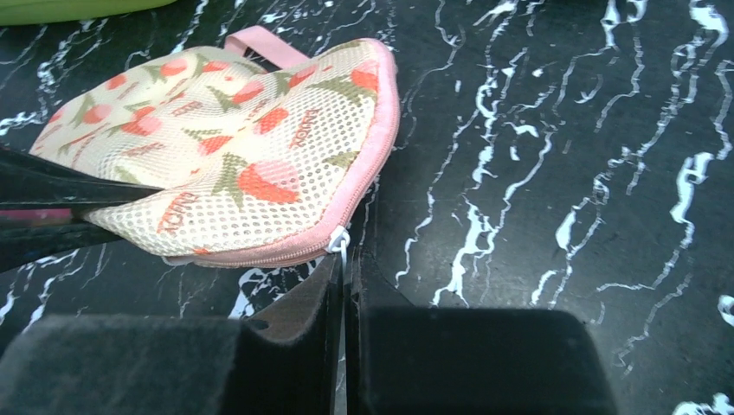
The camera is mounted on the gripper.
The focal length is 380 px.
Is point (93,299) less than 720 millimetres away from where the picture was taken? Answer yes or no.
yes
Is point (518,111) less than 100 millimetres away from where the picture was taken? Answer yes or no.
no
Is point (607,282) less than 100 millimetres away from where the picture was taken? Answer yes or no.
no
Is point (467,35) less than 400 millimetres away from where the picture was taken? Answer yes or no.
yes
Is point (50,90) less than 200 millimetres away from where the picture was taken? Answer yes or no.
no
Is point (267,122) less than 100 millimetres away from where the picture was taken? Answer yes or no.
no
